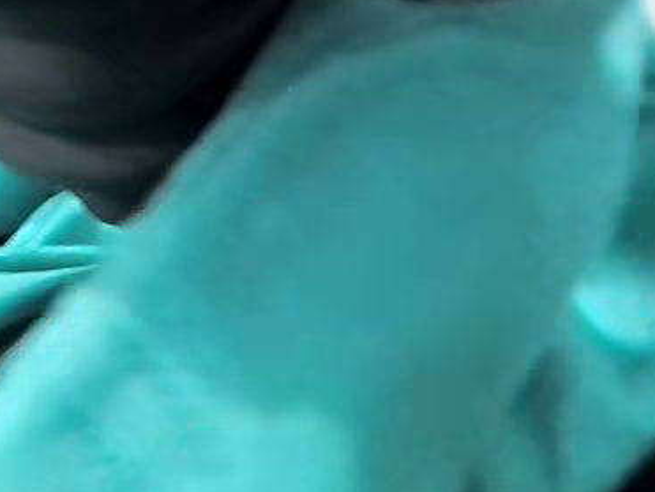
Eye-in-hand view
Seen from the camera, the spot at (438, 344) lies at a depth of 52 mm.
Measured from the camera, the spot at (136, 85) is 55 mm away.
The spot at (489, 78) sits 54 mm from the camera.
